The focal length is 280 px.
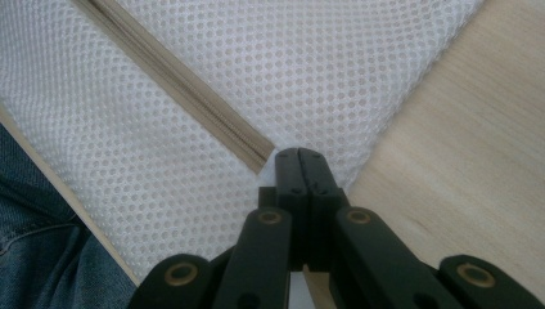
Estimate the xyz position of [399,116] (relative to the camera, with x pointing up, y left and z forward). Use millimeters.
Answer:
(14, -49, 107)

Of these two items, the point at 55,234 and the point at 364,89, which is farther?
the point at 55,234

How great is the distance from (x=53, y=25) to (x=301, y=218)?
0.502 ft

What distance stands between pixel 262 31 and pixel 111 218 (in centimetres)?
9.5

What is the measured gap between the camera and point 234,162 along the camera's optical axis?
0.312ft

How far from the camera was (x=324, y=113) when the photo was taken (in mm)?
94

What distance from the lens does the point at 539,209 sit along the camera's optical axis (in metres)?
0.100

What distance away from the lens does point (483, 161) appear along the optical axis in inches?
4.14

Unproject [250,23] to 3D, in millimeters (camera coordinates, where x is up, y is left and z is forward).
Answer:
(59, 10, 127)

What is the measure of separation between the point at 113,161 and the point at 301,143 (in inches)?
2.72

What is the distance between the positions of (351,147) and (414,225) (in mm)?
43

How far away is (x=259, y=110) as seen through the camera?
98 millimetres

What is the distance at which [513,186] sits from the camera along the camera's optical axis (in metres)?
0.102

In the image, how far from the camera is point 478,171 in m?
0.105

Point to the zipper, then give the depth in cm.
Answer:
(174, 83), 12.8 cm

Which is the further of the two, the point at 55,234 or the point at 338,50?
the point at 55,234

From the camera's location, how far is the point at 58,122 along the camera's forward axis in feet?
0.431

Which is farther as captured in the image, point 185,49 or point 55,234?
point 55,234
